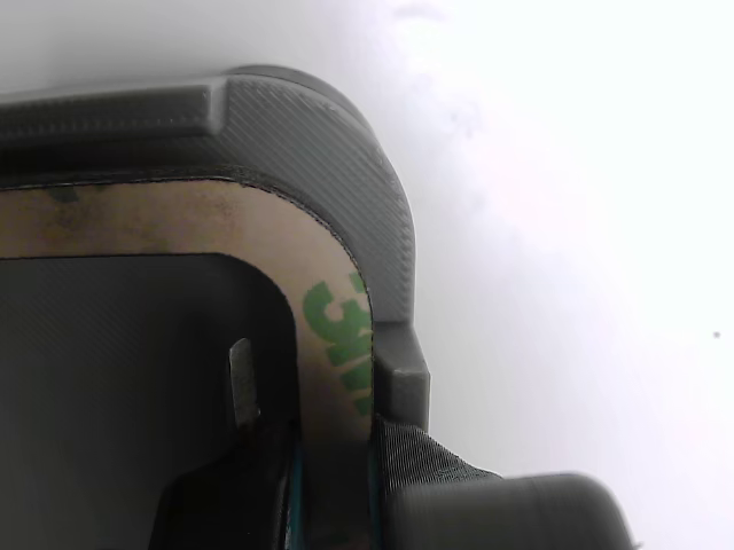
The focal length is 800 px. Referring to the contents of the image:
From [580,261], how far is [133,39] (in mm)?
124

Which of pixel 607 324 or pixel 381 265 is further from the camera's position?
pixel 607 324

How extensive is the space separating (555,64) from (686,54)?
0.123 ft

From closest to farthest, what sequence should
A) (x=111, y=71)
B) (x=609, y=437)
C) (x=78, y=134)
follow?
(x=78, y=134) → (x=111, y=71) → (x=609, y=437)

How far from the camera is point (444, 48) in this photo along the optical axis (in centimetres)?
17.6

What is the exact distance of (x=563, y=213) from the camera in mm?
192

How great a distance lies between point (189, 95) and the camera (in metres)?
0.11

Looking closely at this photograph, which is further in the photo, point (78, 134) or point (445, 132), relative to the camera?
point (445, 132)

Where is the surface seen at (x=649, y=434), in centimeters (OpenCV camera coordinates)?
(7.9, 4.1, 21.6)

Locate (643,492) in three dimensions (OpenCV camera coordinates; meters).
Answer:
(0.081, 0.061, 0.223)

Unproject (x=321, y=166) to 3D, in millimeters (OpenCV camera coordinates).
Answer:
(-10, -21, 132)

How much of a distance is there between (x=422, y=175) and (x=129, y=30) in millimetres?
79

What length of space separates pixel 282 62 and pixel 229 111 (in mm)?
51

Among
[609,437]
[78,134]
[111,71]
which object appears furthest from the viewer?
[609,437]

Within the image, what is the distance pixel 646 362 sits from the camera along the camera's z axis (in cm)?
20.8

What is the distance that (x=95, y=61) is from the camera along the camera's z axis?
16.9 cm

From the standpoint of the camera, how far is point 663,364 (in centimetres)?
20.9

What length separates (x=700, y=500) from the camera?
0.23m

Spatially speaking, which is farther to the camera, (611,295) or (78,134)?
(611,295)

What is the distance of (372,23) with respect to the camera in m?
0.17

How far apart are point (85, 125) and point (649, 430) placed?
17.5cm

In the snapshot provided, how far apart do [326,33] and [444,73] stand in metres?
0.03

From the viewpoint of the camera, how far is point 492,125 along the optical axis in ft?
0.60
